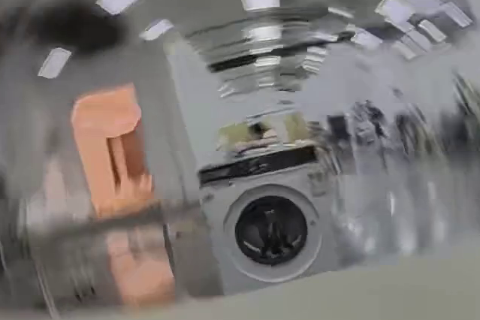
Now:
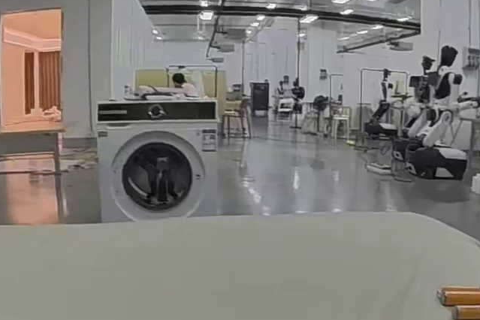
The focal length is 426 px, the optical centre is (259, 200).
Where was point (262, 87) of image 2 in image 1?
[339, 119]
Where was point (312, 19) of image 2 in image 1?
[367, 39]
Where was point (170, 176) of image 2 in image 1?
[281, 228]
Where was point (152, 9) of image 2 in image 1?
[218, 66]
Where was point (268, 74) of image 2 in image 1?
[341, 105]
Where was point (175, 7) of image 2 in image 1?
[238, 60]
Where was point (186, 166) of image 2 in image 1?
[299, 215]
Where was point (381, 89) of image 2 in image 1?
[458, 94]
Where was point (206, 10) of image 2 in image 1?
[268, 56]
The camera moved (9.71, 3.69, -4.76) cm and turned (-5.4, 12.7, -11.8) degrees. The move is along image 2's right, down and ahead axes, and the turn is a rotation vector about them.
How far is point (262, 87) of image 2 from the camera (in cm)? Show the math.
Match in image 1: (339, 119)
Lens distortion: small
Without the rotation = (339, 119) rotated by (5.4, -12.7, 11.8) degrees = (264, 87)
Parallax in x = 264 − 262 = 2 px, too small to triangulate
Estimated depth ≈ 783.3 cm
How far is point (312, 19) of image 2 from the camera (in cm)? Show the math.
Match in image 1: (367, 39)
Lens distortion: too large to triangulate
Estimated depth ≈ 788.3 cm
